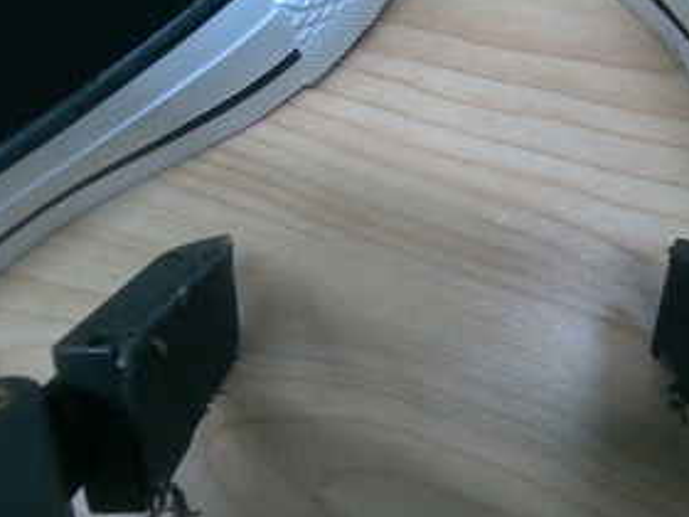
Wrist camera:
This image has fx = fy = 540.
From where the picture was taken, the sneaker near (55, 62) is about 89 mm away.
The estimated depth of the spot at (397, 390) from the camera is 100 mm.
Along the camera's viewing axis, the spot at (542, 212) is 114 mm out.
In camera coordinates, the spot at (577, 304) has a depth of 104 mm.
Straight-line distance, the spot at (397, 390) to the sneaker near (55, 62): 80 mm.
Measured from the camera, the spot at (188, 57) is 103 mm away.
Of the spot at (124, 173) and the spot at (77, 136), the camera is farther from the spot at (124, 173).
